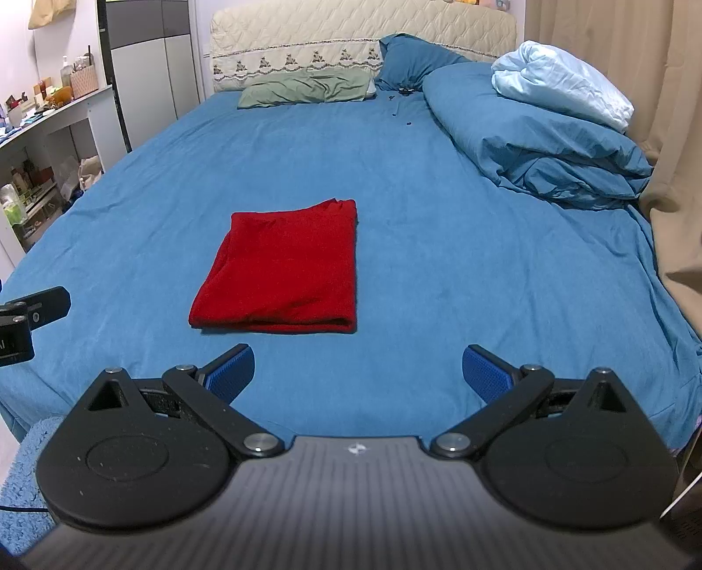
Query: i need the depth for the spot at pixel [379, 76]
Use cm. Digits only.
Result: 153.4
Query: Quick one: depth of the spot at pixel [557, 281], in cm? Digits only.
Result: 49.6
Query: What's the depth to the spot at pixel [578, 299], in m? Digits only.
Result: 0.465
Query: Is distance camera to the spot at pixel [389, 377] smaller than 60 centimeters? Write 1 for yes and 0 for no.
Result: 1
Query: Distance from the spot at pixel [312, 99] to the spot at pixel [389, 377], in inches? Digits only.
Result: 57.4
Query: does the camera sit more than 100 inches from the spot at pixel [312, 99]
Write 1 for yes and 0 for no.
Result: 0
